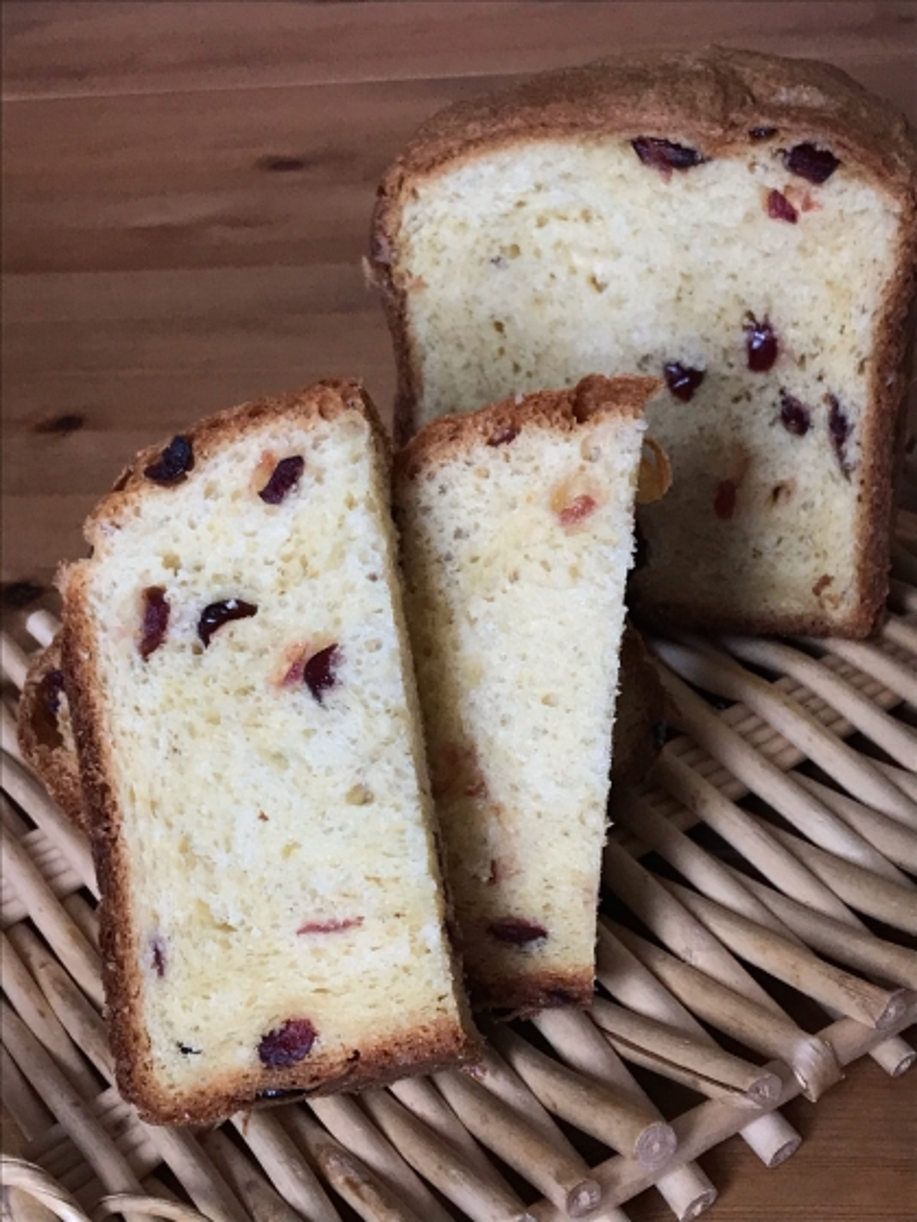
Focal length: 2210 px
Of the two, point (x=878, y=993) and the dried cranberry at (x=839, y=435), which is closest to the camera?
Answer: point (x=878, y=993)
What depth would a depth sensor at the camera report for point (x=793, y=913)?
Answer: 40.2 centimeters
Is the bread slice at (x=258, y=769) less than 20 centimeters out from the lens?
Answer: no
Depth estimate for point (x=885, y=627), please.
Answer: 46.0 centimeters
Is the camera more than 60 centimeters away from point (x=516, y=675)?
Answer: no
